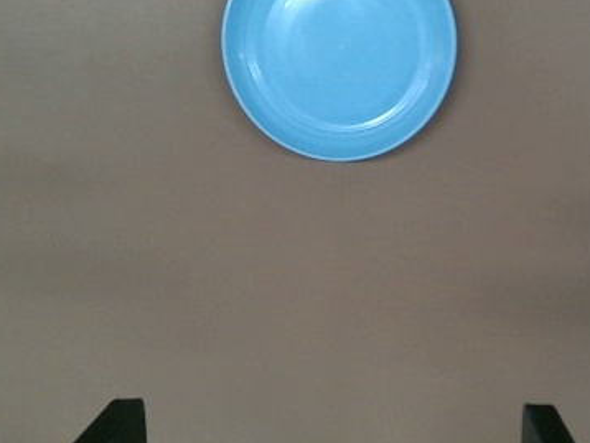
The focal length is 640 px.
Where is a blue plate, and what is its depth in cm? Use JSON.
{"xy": [338, 17], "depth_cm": 54.9}
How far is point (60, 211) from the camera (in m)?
0.609
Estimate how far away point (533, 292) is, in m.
0.601
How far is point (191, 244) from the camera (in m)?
0.609
